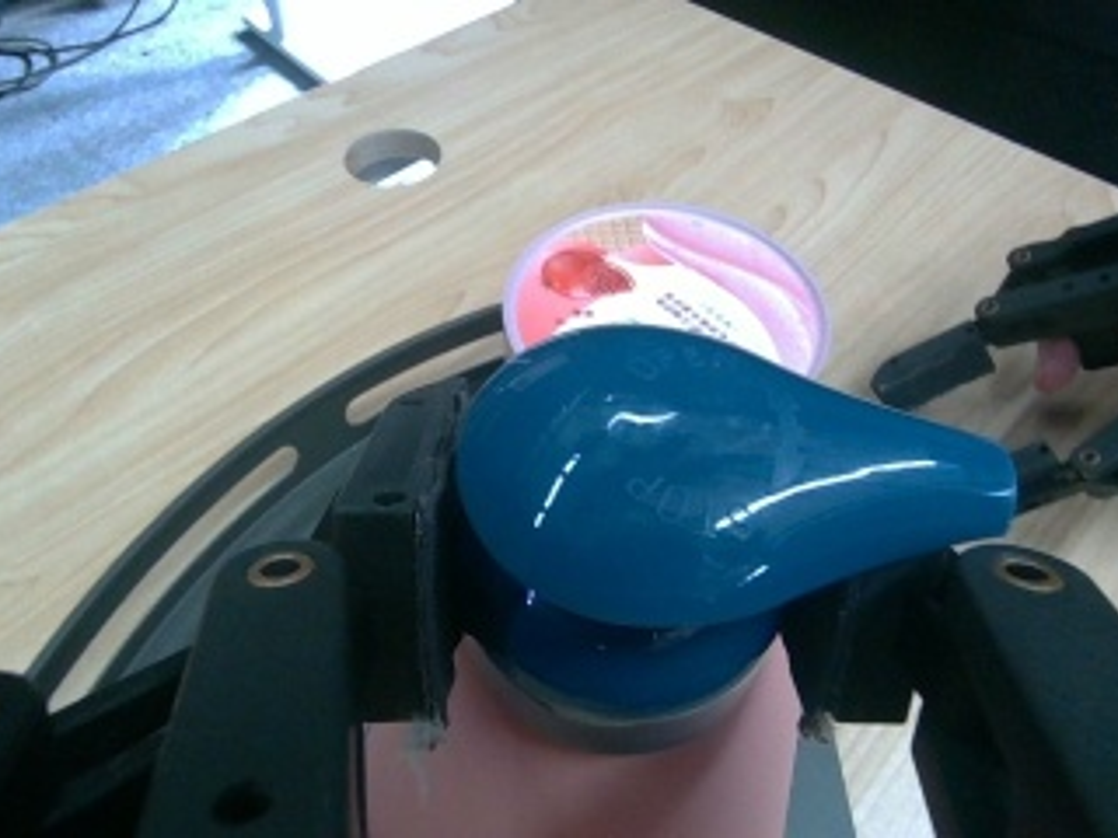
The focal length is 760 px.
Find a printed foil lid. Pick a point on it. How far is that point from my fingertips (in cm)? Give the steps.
Where the fingertips would meet: at (602, 469), depth: about 11.4 cm
Printed foil lid: at (672, 288), depth: about 23.0 cm
Ahead = object depth - fingertip depth = 23.0 - 11.4 = 11.6 cm
Right of the fingertips: about 3.1 cm
Down from the fingertips: about -4.7 cm
Distance = sqrt(ahead^2 + right^2 + down^2) = sqrt(11.6^2 + 3.1^2 + (-4.7)^2) = 12.9 cm
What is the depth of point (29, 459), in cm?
27.7
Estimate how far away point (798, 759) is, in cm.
21.5
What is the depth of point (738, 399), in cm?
7.7
